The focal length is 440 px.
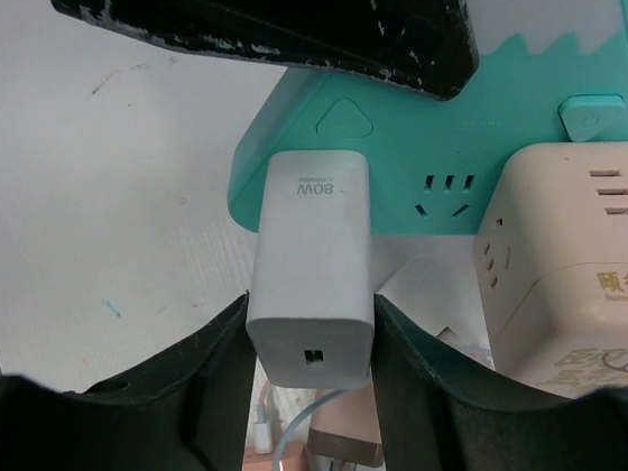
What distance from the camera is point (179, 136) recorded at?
28.0cm

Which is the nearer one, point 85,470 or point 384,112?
point 85,470

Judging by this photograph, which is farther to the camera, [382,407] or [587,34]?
[382,407]

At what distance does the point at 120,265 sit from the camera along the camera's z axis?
0.274m

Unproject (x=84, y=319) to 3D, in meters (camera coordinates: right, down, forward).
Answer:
(-0.143, 0.052, 0.272)

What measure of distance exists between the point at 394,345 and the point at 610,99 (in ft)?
0.269

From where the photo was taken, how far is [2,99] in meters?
0.296

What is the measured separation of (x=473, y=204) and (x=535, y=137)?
2.7 cm

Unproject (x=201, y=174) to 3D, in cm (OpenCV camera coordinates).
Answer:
(-7.0, -3.8, 27.6)

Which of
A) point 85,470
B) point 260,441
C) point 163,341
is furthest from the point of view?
point 163,341

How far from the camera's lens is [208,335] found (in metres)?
0.104

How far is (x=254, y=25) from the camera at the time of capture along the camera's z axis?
0.090m

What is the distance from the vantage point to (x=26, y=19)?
30.1 cm

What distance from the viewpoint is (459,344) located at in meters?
0.245

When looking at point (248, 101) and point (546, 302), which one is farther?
point (248, 101)

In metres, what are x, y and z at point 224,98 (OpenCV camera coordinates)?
(-0.056, -0.086, 0.280)

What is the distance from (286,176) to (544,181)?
0.224ft

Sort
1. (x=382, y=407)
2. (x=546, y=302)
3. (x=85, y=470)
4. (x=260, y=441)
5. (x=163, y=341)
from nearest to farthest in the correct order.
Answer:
(x=85, y=470), (x=546, y=302), (x=382, y=407), (x=260, y=441), (x=163, y=341)

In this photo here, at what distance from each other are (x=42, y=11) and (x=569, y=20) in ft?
1.086

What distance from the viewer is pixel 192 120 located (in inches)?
11.05

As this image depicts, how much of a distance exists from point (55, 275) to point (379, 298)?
231mm

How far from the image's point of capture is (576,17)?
9.7cm

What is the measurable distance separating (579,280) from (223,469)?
0.090 m
